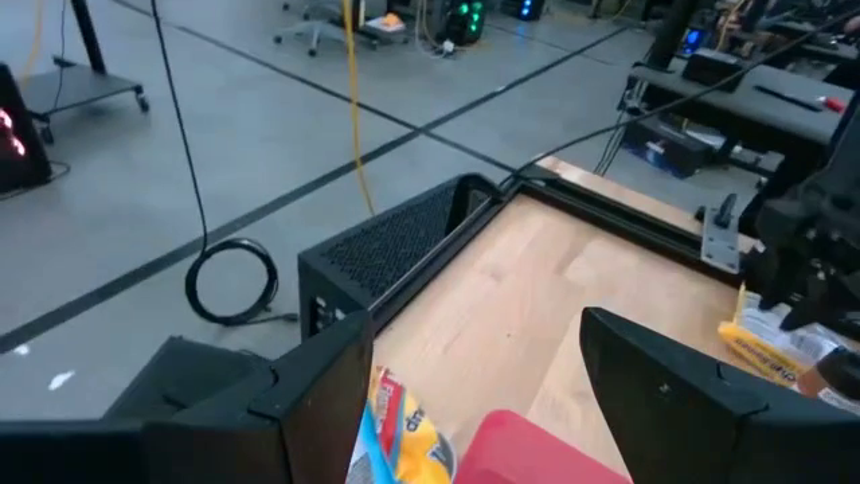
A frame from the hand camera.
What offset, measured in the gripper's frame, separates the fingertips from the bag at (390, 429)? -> Along the gripper's own axes, the bag at (390, 429) is offset from the fingertips by 1.3in to the left, 4.5in down and 3.4in forward.
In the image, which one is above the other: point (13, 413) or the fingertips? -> The fingertips appear above point (13, 413) in the image.
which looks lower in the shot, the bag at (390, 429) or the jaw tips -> In the shot, the bag at (390, 429) appears lower than the jaw tips.
